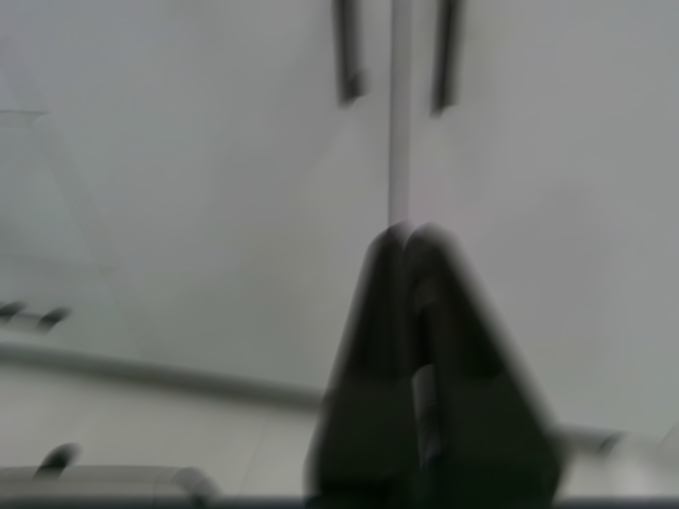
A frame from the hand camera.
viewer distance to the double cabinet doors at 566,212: 434 mm.
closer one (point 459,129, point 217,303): Point 459,129.
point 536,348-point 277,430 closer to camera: Point 536,348.
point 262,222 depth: 537 mm.
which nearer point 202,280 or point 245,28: Point 245,28.
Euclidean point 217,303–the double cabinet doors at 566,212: 457 mm.
